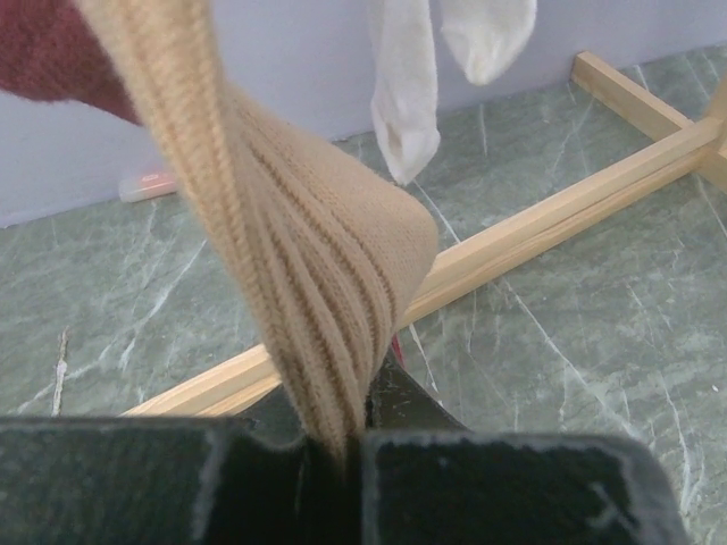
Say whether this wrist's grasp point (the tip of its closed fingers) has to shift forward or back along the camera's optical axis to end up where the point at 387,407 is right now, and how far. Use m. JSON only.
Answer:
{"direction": "back", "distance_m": 0.065}

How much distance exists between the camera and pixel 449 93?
414 mm

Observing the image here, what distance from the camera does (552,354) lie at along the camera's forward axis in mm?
284

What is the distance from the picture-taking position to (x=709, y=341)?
0.907 ft

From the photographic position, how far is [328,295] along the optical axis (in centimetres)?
7.8

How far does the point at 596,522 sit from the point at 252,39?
0.38 m

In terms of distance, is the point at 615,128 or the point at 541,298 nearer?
the point at 541,298

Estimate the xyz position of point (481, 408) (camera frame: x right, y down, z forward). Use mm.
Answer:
(66, 76, 272)

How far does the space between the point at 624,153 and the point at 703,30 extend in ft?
0.56

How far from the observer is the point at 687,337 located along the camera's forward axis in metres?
0.28

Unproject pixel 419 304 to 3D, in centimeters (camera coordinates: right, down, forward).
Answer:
(3.4, 1.9, 29.4)

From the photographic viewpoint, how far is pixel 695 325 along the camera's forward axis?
28.4cm

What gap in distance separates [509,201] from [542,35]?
0.15 m

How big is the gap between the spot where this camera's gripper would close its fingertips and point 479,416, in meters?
0.15

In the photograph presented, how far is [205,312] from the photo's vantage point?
0.33 metres

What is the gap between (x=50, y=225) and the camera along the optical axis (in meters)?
0.40

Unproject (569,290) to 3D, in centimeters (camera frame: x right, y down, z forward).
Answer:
(13.2, 1.1, 30.8)

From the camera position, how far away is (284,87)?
0.38m

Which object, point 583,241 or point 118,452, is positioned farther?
point 583,241

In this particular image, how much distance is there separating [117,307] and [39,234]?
0.376ft

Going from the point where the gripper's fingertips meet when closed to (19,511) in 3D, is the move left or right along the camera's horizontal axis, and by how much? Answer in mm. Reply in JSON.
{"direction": "left", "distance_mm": 22}

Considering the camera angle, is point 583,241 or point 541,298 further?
point 583,241

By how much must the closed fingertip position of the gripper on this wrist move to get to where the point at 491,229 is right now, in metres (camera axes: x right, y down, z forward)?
(0.076, -0.044, 0.139)

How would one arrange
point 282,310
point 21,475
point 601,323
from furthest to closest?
1. point 601,323
2. point 282,310
3. point 21,475

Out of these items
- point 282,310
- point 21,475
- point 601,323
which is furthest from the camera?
point 601,323

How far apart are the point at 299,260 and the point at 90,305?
330 mm

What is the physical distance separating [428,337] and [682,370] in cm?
14.5
